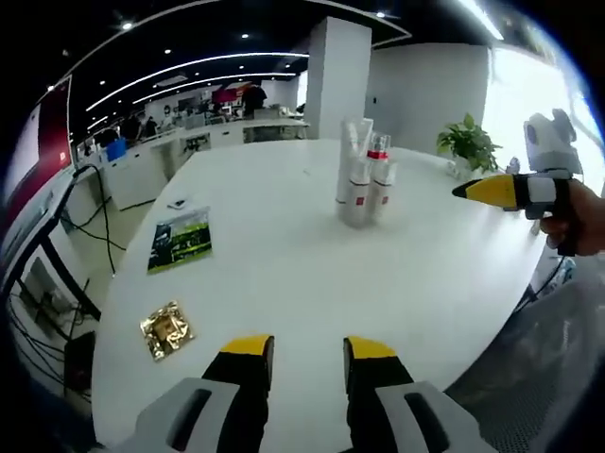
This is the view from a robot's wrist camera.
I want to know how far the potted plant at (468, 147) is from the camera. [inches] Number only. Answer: 27
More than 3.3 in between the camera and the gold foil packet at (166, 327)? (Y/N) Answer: Y
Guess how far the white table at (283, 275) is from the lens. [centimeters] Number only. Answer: 26
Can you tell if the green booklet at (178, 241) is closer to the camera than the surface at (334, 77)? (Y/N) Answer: Y
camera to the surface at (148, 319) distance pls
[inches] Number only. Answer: 7
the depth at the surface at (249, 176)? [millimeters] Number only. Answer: 529
